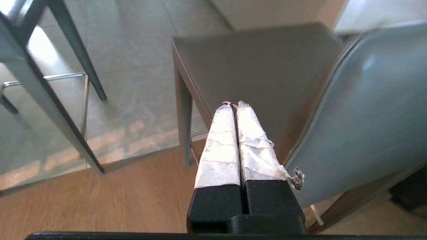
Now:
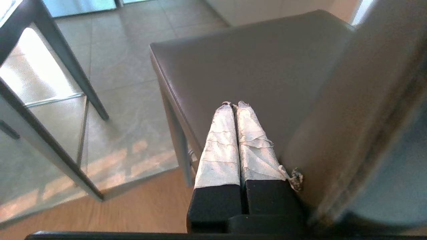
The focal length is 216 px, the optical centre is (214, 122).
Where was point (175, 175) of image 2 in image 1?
[170, 154]
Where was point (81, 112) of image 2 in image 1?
[81, 91]
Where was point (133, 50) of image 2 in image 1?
[129, 34]
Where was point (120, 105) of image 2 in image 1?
[117, 87]
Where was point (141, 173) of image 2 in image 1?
[139, 151]
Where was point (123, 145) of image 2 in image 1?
[121, 124]
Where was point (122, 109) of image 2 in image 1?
[119, 91]
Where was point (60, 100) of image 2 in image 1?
[58, 78]
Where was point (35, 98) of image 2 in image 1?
hidden
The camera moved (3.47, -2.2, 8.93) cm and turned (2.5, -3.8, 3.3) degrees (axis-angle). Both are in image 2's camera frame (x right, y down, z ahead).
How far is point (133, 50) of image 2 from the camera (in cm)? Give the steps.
In image 1: (129, 34)
Lens distortion: small
Corrected for the turn = (129, 34) rotated by (-2.5, 3.8, -3.3) degrees = (142, 51)
Shift in x = 142 - 133 = 9 px, too small to triangulate
Depth ≈ 147.9 cm
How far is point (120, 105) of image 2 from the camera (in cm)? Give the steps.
In image 1: (117, 87)
Lens distortion: small
Corrected for the turn = (117, 87) rotated by (-2.5, 3.8, -3.3) degrees = (133, 102)
Shift in x = 133 - 120 = 13 px
Pixels from centre = 133 - 214 = -81 px
Depth = (focal length · move right - pixels from centre · move ahead) / shift = (216 · 3.47 - (-81) · 8.93) / 13 = (749.52 - (-723.33)) / 13 = 1472.85 / 13 = 113.3 cm
